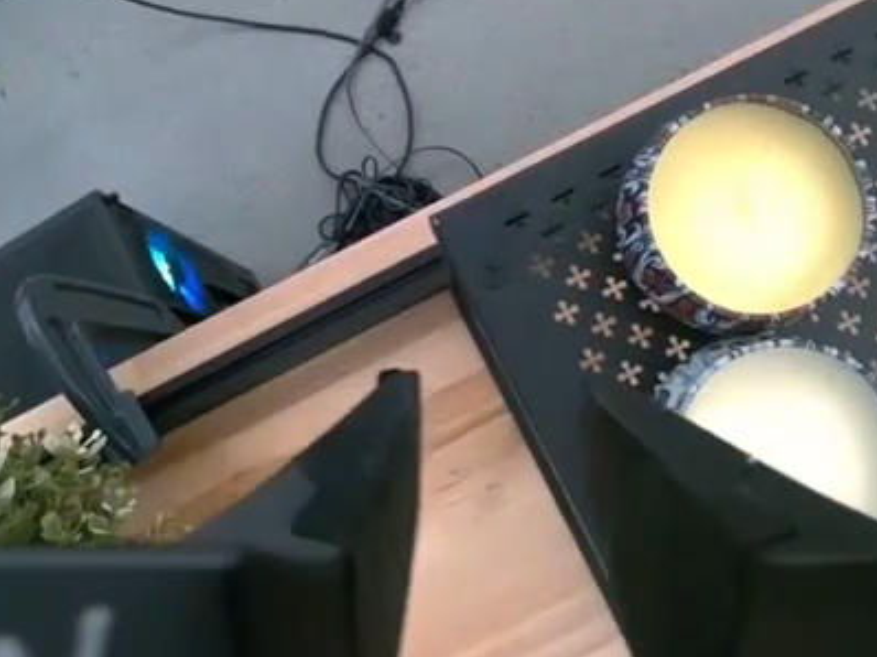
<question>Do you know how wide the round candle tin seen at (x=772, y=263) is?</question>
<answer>6.2 cm</answer>
